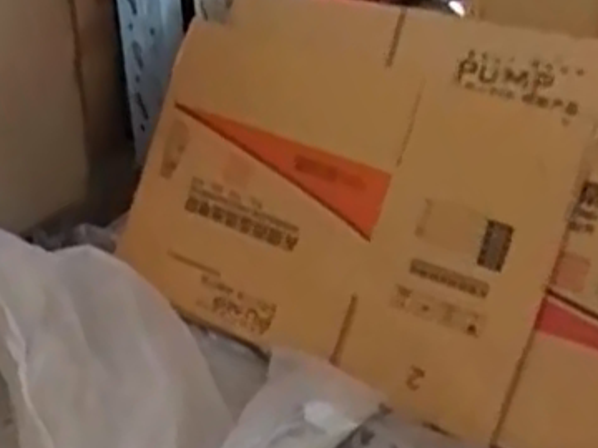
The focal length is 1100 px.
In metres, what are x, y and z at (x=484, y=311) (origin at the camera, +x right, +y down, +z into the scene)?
(0.170, 0.081, 1.053)

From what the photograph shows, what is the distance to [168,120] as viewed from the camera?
49.82 inches

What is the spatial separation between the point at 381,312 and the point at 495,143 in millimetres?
199

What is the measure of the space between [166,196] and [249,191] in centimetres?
10.2

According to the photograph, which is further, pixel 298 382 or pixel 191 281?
pixel 191 281

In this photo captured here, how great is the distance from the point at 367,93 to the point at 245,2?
15.8 centimetres

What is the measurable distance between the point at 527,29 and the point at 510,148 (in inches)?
4.35

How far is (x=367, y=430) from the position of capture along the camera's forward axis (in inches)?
40.55

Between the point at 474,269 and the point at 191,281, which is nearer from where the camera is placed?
the point at 474,269

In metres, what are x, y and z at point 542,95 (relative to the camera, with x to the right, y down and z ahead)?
(0.219, -0.117, 1.044)

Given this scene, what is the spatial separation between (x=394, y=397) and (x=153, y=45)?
610mm

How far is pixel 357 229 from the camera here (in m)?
1.132

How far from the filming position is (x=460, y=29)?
1084 mm

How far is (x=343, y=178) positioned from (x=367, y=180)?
0.082 feet

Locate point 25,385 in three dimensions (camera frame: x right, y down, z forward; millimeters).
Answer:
(-247, 147, 980)

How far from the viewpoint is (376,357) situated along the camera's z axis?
110.4 centimetres

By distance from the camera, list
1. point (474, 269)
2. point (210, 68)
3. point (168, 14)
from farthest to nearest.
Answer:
point (168, 14) → point (210, 68) → point (474, 269)

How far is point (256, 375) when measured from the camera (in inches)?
46.54

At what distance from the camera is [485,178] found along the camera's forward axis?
3.496 feet

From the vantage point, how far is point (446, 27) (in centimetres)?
109.4

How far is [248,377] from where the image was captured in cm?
118.2

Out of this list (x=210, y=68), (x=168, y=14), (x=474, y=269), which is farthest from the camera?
(x=168, y=14)
